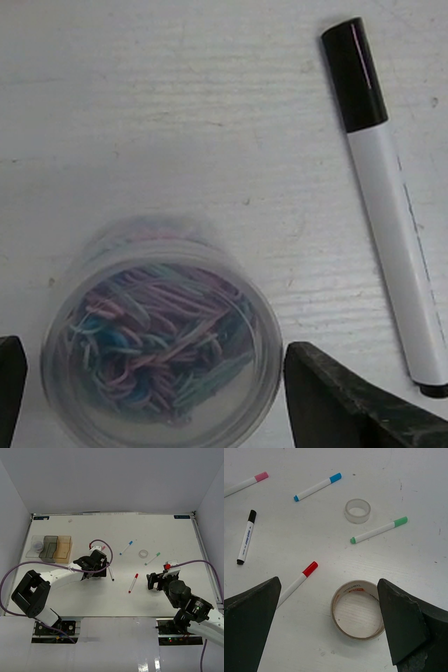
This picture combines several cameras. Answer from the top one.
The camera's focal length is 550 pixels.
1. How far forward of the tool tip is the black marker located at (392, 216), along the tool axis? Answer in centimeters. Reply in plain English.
4.7 centimetres.
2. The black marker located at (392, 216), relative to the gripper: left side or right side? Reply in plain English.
Should be right.
